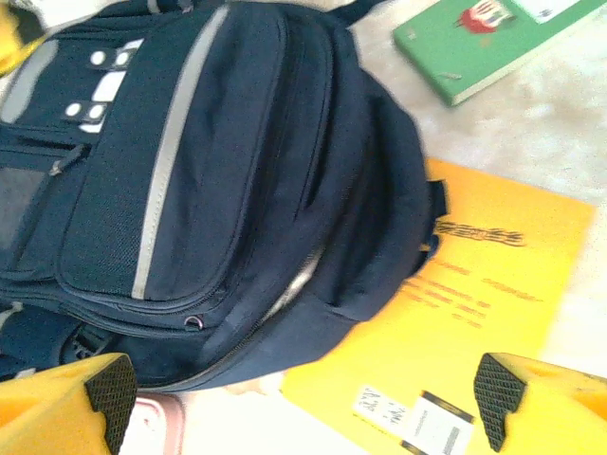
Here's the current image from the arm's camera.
Depth of the surface at column 309, row 368 from the viewer? Round it. Reply in plain English. Answer: Estimated at 27 cm.
The surface at column 38, row 191 vs the surface at column 171, row 157: how much deeper into the scene is the first? Round it. Reply in plain English. Answer: The gap is 10 cm.
Report the depth value at the surface at column 301, row 353. Round it. Reply in plain English. Answer: Close to 24 cm.
In the actual world, the surface at column 301, row 353 is how far from the surface at column 309, row 368? Round it. Reply in plain English. Answer: Close to 4 cm.
Estimate how far from the lens the surface at column 465, row 212 is. Round it. Reply in plain English. Answer: I'd say 27 cm.
Distance of the surface at column 328, row 260 from the lens? Round it. Reply in plain English. Answer: The surface at column 328, row 260 sits about 22 cm away.
how far away is the surface at column 189, row 304 from the camera in this shot
Round it. Reply in plain English. Answer: About 24 cm from the camera.
Between the surface at column 328, row 260 and the surface at column 465, row 212, how far is it? Round it. Reply in plain English. Answer: My estimate is 12 cm.
